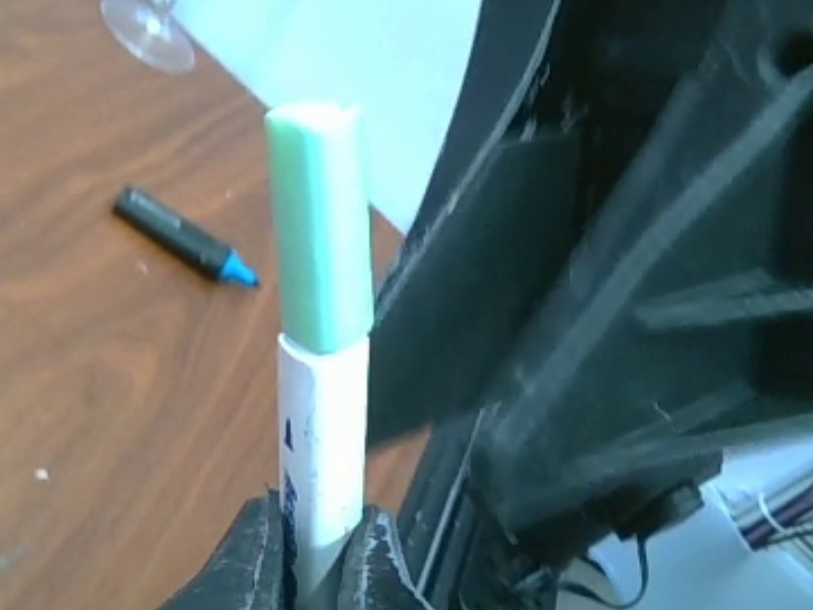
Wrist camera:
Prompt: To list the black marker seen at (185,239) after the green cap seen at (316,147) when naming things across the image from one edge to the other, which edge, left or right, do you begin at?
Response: right

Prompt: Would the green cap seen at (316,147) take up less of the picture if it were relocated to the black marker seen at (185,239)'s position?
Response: yes

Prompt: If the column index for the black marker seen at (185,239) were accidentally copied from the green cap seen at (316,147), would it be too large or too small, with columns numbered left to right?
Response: too large

